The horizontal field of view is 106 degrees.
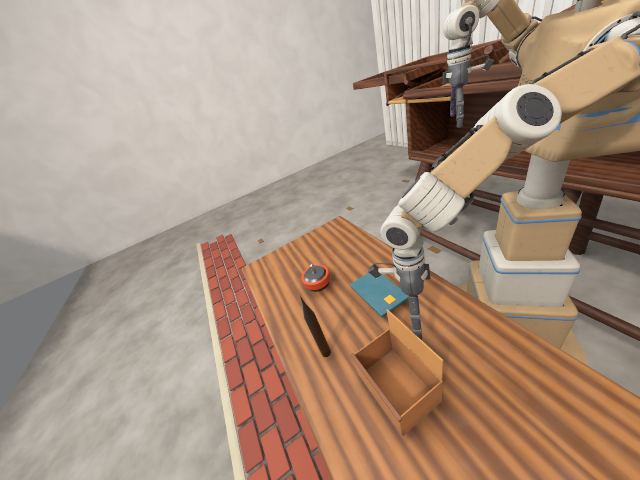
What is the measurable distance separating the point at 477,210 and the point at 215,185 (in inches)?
153.78

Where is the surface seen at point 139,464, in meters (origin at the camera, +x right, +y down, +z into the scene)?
(-1.019, 1.268, 1.373)

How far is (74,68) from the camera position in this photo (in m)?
2.97

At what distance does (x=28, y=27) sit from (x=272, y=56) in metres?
2.80

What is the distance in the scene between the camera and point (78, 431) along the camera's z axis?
1630mm

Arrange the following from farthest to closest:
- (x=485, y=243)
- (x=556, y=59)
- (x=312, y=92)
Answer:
(x=312, y=92) → (x=485, y=243) → (x=556, y=59)

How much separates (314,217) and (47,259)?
4.00m

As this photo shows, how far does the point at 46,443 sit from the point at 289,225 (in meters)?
2.60

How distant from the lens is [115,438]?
152.7cm

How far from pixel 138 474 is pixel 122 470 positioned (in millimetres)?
124

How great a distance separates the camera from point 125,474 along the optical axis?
135.2 centimetres

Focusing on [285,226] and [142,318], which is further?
[285,226]

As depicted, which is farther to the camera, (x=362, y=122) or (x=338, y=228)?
(x=362, y=122)

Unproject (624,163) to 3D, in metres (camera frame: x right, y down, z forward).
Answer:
(1.478, -0.371, 1.181)

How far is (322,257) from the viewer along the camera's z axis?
1098 millimetres

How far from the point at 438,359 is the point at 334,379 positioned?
1.003ft

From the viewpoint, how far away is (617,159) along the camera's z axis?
4.003ft

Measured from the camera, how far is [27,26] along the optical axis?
2691 millimetres

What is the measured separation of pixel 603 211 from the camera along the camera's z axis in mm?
1961

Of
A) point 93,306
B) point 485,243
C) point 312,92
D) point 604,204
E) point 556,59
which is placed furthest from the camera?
point 312,92

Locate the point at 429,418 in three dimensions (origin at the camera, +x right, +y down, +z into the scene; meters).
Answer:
(0.243, 0.396, 0.540)

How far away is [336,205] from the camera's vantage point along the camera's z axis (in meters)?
3.25

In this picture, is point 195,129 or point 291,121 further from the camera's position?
point 291,121
